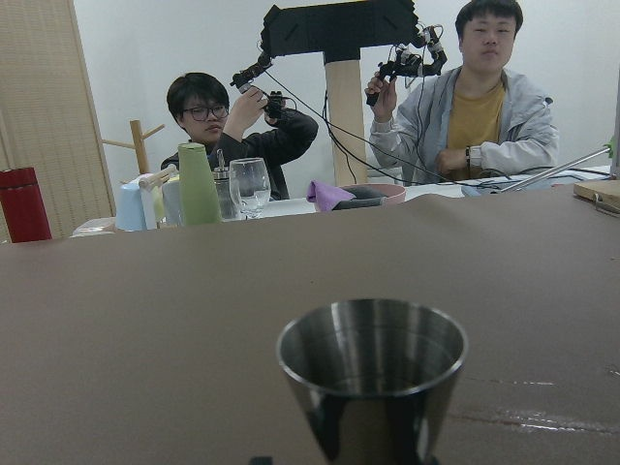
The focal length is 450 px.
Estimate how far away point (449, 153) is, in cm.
159.4
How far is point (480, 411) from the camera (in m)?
0.256
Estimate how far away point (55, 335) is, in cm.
40.8
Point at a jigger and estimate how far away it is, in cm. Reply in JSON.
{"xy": [371, 365], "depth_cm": 13.2}
